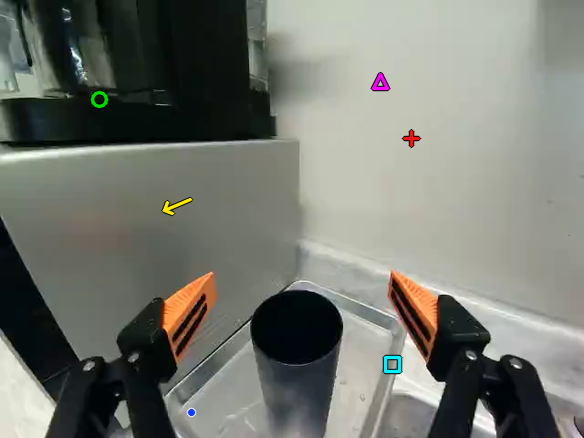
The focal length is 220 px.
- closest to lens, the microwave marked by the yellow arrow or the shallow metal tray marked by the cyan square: microwave
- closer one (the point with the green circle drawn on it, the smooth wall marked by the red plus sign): point with the green circle drawn on it
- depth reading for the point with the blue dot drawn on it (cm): 28
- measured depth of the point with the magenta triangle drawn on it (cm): 34
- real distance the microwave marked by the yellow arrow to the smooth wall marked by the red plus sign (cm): 36
